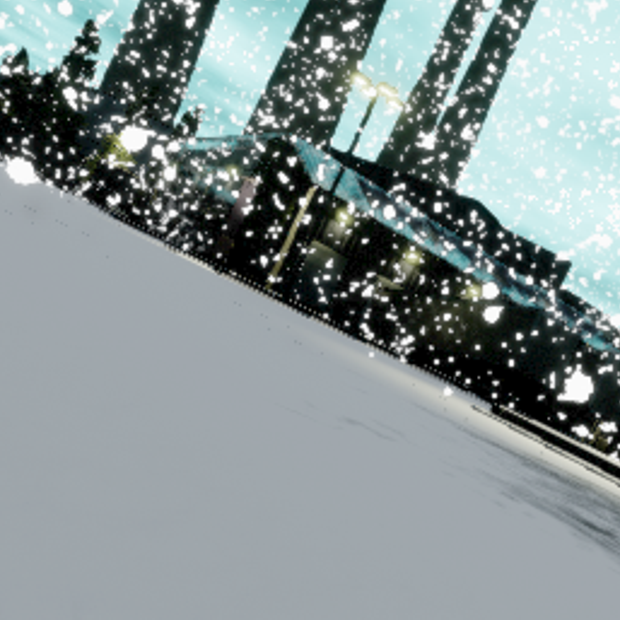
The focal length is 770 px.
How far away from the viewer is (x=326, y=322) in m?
31.1

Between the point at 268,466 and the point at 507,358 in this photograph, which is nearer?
the point at 268,466

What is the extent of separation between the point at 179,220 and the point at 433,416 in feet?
175

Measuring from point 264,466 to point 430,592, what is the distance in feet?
1.95

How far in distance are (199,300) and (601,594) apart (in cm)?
603

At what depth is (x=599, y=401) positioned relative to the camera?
113 feet

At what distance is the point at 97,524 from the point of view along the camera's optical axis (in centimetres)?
108

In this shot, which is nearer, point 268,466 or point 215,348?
point 268,466

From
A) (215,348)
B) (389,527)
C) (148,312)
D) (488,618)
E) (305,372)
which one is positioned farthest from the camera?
(305,372)

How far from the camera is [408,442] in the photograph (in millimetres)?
3748

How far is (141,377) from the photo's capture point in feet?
7.52

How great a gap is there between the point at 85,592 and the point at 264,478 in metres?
0.89

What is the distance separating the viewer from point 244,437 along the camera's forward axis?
209 centimetres

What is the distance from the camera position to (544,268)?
51.4 meters

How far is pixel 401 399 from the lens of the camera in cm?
705

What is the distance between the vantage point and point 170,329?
390cm

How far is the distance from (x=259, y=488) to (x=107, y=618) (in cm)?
83

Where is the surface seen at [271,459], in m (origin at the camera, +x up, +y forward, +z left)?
(-0.39, 1.96, 0.09)

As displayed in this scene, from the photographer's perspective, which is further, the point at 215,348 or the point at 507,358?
the point at 507,358

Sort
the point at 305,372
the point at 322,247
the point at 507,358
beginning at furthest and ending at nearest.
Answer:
the point at 322,247
the point at 507,358
the point at 305,372

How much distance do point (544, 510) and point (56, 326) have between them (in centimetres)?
227

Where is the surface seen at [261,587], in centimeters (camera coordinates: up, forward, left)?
(-40, 108, 7)

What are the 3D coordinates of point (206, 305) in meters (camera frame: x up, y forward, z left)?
(-0.02, 7.53, 0.91)
